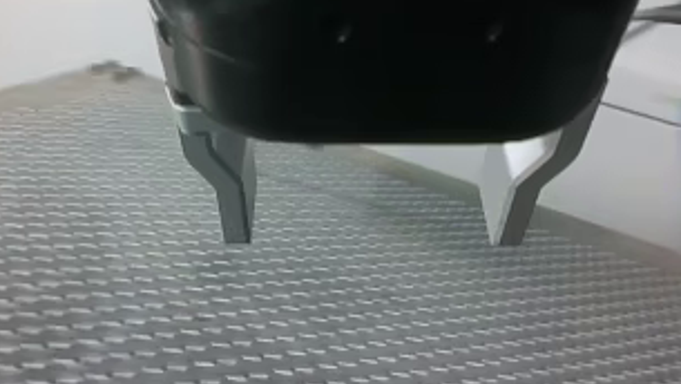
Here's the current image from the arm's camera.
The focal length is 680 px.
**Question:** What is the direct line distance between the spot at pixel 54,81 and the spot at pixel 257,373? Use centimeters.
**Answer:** 47.5 cm

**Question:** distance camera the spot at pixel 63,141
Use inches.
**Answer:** 23.3 in

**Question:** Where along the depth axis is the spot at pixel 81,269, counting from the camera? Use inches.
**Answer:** 17.0 in

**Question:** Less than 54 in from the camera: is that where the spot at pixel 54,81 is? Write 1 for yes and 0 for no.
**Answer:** 1

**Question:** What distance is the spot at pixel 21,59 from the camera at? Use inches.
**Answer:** 56.5 in

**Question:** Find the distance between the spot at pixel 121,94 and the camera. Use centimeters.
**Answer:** 72.3 cm

